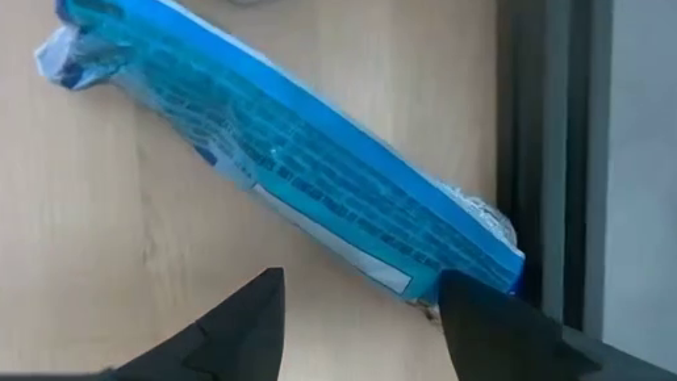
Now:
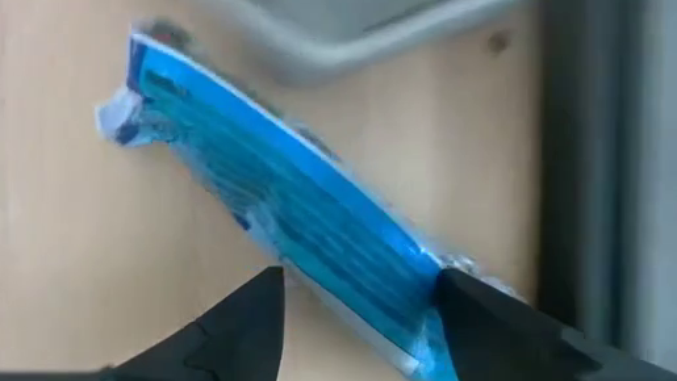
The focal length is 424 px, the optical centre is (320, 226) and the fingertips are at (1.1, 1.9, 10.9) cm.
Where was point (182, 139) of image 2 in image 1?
[125, 67]
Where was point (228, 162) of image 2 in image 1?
[177, 85]
